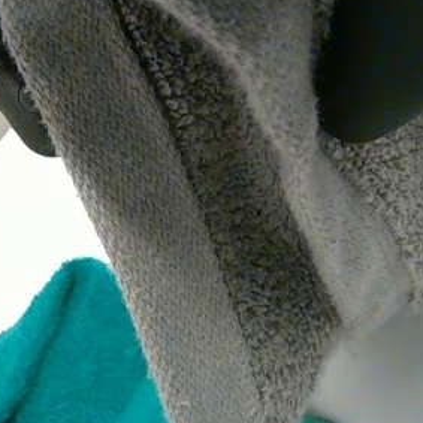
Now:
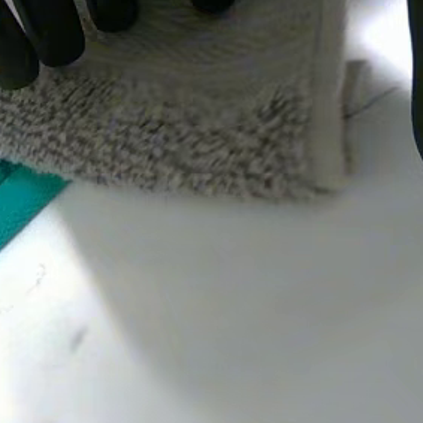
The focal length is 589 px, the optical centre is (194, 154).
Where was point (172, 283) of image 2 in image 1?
out of view
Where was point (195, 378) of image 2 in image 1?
out of view
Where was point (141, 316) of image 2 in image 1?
out of view
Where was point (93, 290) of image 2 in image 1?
out of view
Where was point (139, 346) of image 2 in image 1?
out of view
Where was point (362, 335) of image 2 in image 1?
out of view
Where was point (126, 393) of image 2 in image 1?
out of view
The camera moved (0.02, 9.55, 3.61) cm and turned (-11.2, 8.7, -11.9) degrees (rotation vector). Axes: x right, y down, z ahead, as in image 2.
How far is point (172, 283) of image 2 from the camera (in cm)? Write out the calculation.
In image 1: out of view, so can't triangulate
Estimated depth ≈ 13.5 cm
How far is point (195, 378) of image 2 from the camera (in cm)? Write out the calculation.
In image 1: out of view, so can't triangulate
Estimated depth ≈ 12.1 cm
